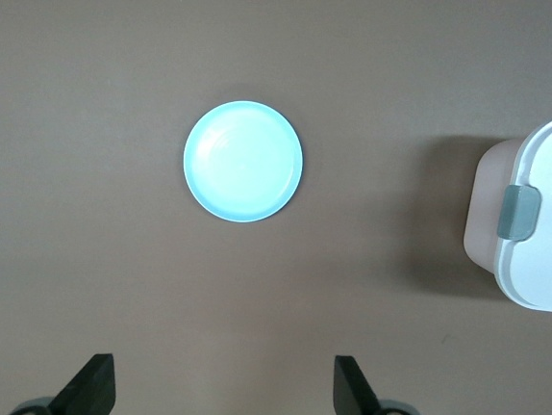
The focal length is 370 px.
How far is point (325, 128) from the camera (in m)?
0.580
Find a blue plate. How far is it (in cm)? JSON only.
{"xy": [242, 149], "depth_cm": 58.5}
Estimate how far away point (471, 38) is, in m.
0.546
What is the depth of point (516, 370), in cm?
63.6
